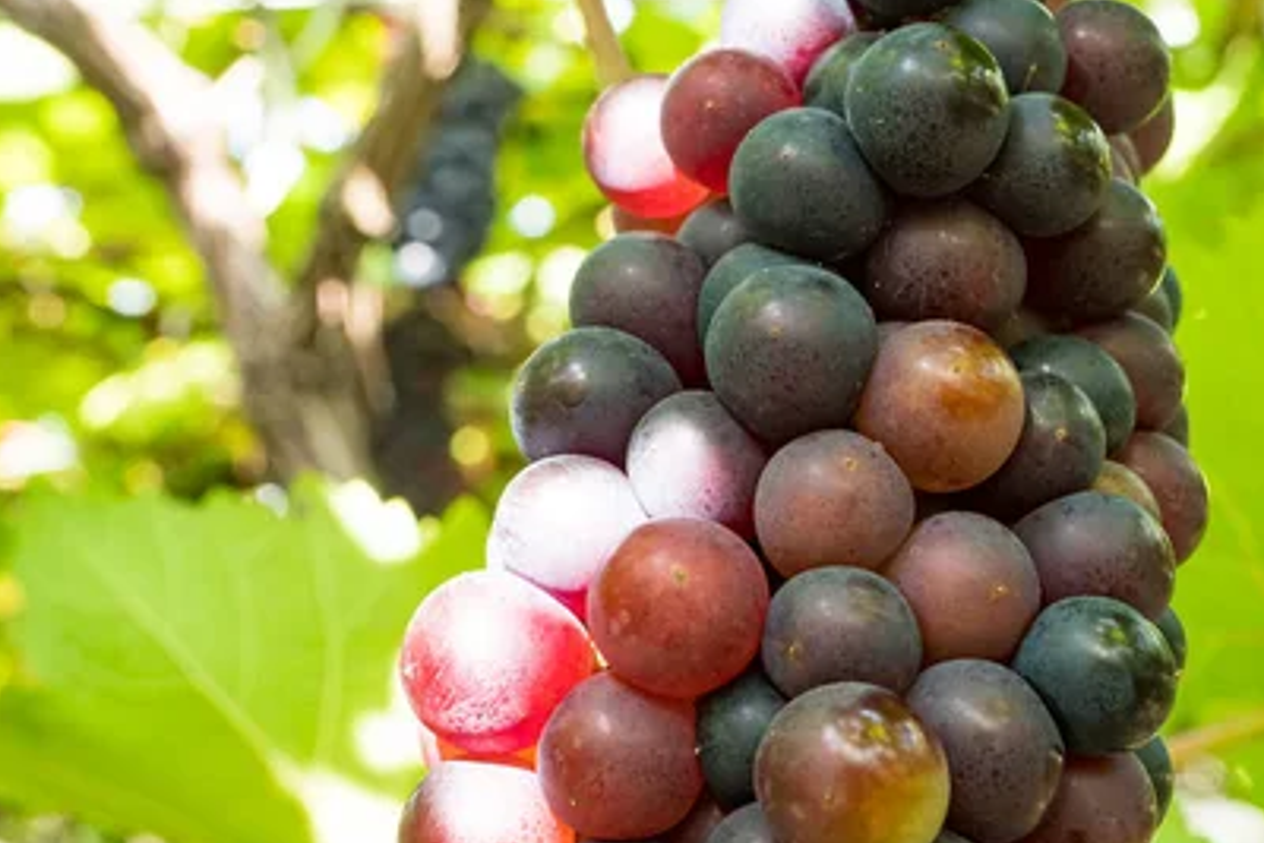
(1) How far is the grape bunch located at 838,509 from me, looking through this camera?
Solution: Roughly 30.5 cm.
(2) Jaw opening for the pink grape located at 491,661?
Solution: Looks like 2.2 cm.
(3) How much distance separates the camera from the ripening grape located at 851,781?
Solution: Maybe 28.5 cm.
